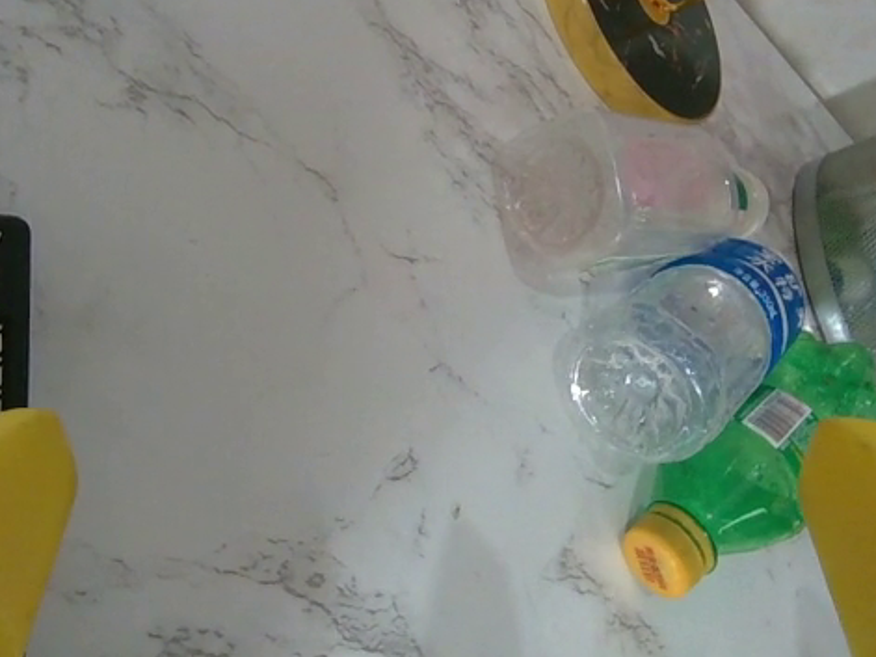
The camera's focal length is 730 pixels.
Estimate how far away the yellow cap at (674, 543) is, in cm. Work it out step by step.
Real span ≈ 3.2 cm
Opposite edges: (640, 579), (696, 522)
Span in the image = √((696 − 640)² + (579 − 522)²) = 80 px
Distance from the camera = focal length × real span ÷ span in the image = 730 × 3.2 ÷ 80 = 29.2 cm
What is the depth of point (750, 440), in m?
0.300
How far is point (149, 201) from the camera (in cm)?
20.2
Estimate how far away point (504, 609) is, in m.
0.246
